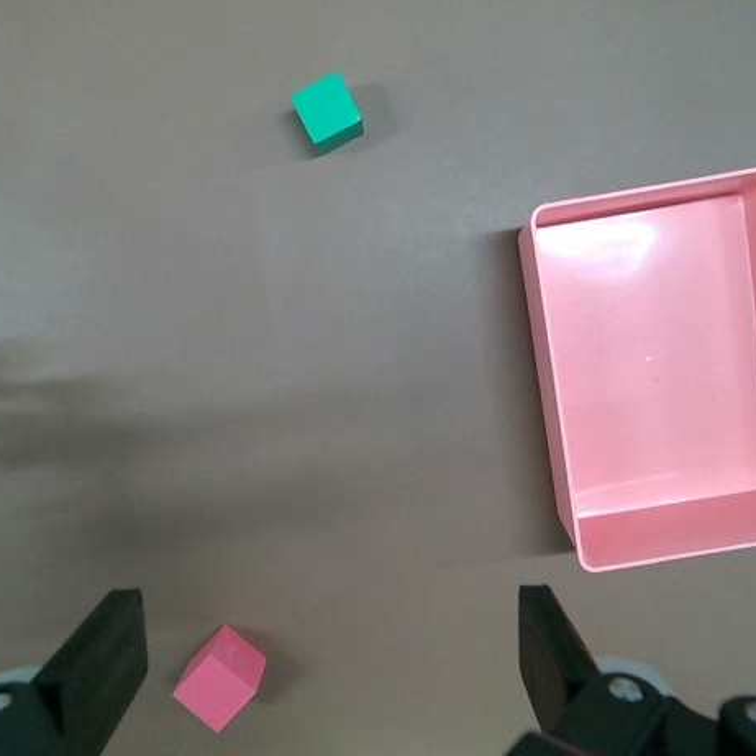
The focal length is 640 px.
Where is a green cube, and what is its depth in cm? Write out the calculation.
Position in the image: (328, 107)
Edges: (313, 83), (343, 143)
Apparent size = sqrt((343 - 313)^2 + (143 - 83)^2) = 67 px
Physical size ≈ 5.8 cm
Distance = focal length * physical size / apparent size = 640 * 5.8 / 67 = 55.4 cm
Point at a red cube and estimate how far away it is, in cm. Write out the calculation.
Position in the image: (218, 676)
Edges: (195, 656), (248, 700)
Apparent size = sqrt((248 - 195)^2 + (700 - 656)^2) = 69 px
Physical size ≈ 6.7 cm
Distance = focal length * physical size / apparent size = 640 * 6.7 / 69 = 62.1 cm
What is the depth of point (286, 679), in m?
0.676
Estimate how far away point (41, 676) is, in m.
0.113
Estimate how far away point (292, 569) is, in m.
0.662
